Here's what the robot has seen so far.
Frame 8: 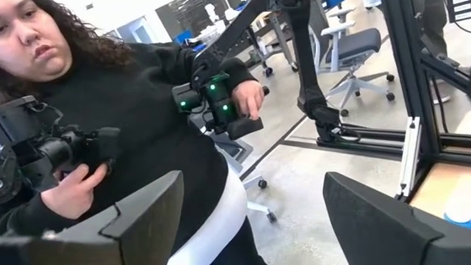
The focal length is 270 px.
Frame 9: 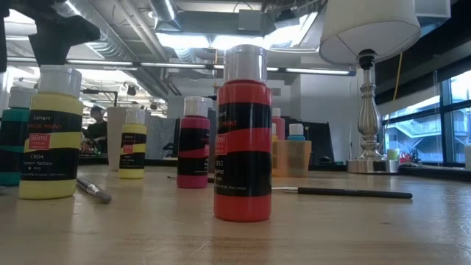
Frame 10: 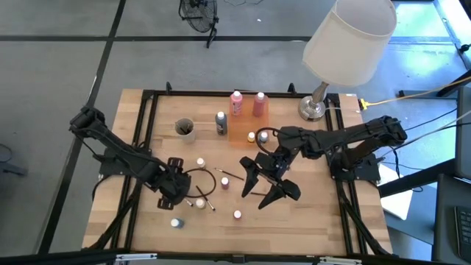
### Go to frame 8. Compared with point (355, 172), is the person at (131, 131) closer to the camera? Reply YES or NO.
YES.

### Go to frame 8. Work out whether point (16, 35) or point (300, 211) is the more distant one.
Point (300, 211).

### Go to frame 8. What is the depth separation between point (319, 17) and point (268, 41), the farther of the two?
172 centimeters.

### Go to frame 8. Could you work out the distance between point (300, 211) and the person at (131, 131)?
147 centimeters.

